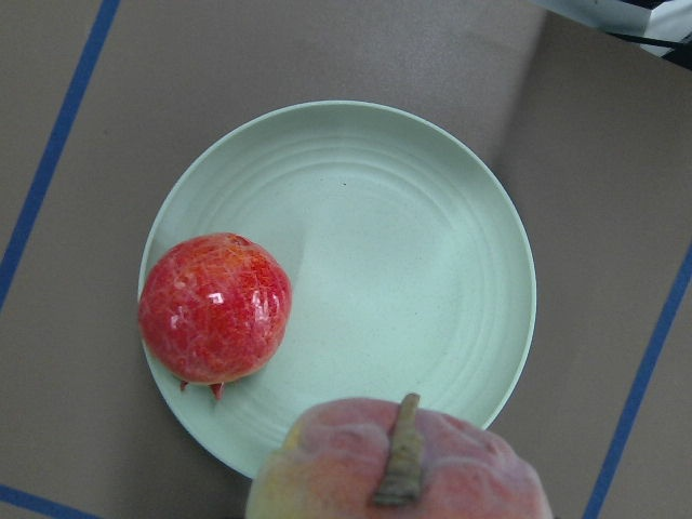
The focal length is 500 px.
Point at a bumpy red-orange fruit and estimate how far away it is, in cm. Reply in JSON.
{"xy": [214, 302], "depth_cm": 23.3}
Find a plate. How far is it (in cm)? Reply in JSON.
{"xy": [395, 235], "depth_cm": 31.5}
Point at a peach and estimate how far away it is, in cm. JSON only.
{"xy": [440, 467], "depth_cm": 13.6}
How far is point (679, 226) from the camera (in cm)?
32.9
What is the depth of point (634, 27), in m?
0.428
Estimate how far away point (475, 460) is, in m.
0.143
